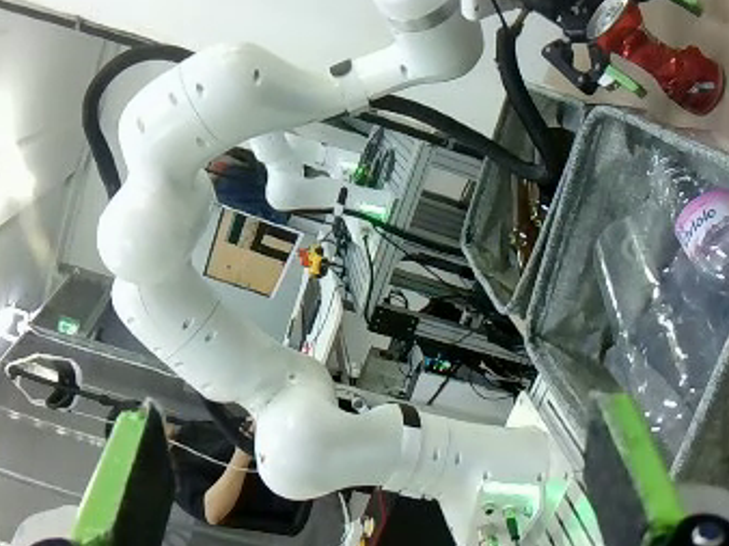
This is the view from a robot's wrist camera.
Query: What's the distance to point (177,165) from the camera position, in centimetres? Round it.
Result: 78
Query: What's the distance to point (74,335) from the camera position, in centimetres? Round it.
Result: 464
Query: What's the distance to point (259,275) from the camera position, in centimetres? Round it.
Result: 347
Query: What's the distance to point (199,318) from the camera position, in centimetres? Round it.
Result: 86
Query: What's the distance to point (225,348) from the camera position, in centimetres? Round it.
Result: 88
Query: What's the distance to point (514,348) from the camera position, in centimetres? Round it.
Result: 254
